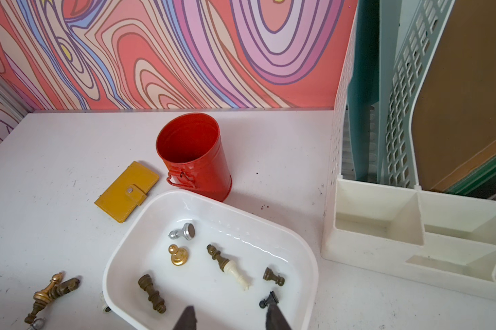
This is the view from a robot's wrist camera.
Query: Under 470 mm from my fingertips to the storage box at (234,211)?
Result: Yes.
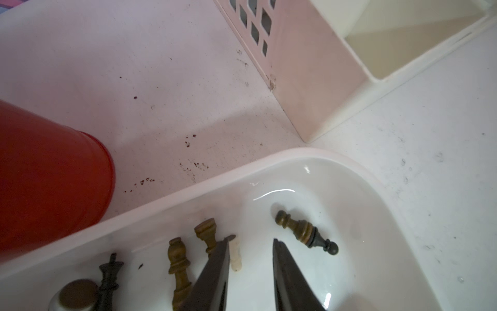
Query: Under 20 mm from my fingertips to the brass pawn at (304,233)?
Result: No.
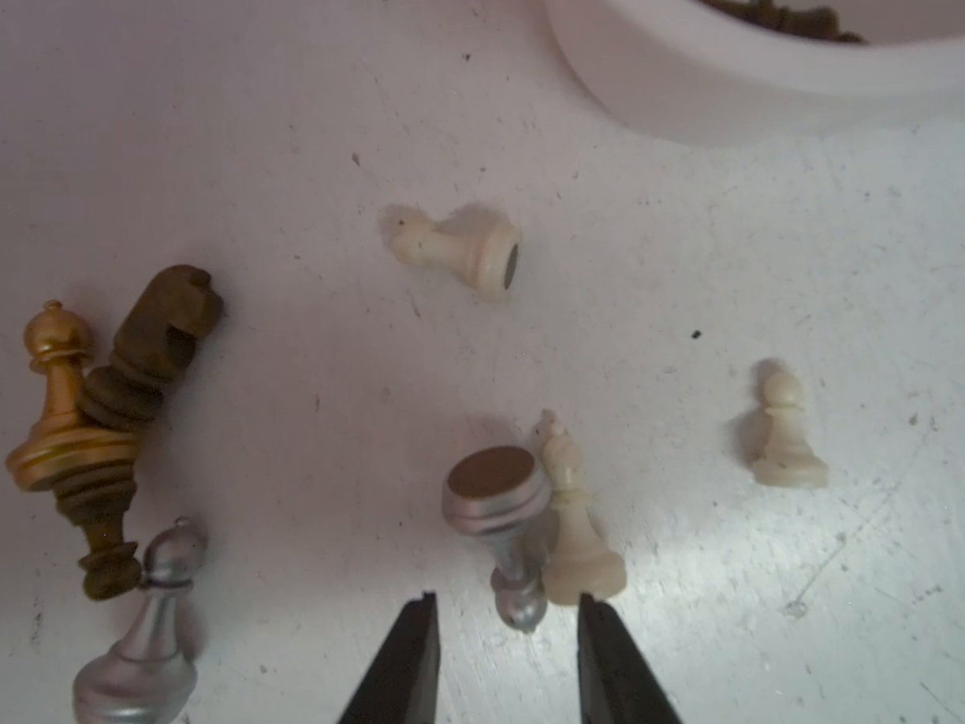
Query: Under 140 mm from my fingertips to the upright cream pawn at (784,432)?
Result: Yes.
